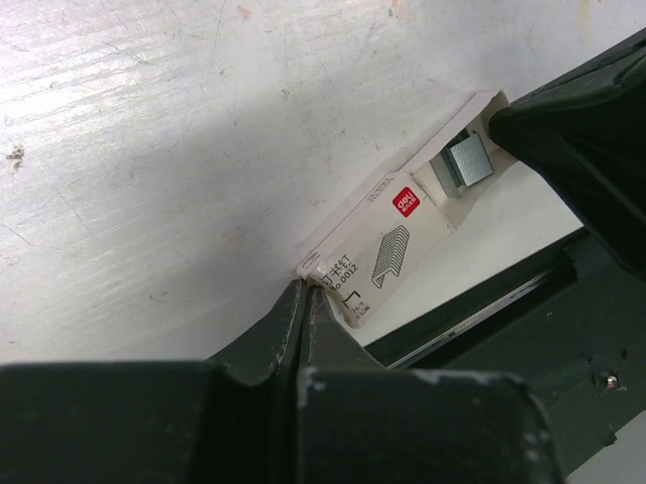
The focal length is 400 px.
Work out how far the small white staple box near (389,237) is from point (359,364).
0.071 metres
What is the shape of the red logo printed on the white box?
The red logo is a square with rounded corners.
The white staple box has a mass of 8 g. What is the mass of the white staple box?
8 g
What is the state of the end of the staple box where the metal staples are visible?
Open
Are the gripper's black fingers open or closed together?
The gripper is open, with its fingers apart.
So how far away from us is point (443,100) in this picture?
0.157 metres
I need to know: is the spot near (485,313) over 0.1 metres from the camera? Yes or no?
yes
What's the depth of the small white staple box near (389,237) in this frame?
0.141 metres
